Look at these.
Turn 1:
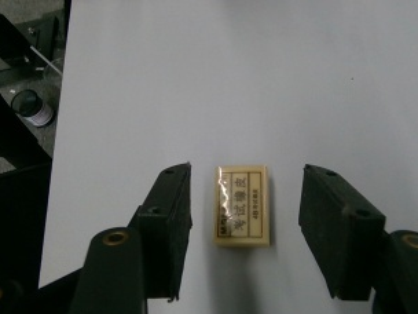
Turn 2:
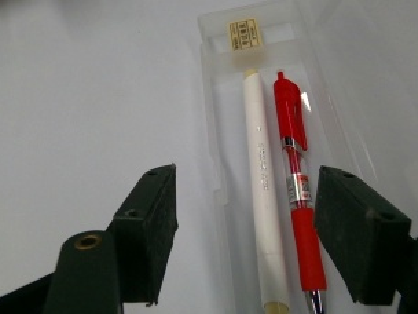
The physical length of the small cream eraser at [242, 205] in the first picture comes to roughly 3.3 cm.
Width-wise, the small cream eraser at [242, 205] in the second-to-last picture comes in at 2.2 cm.
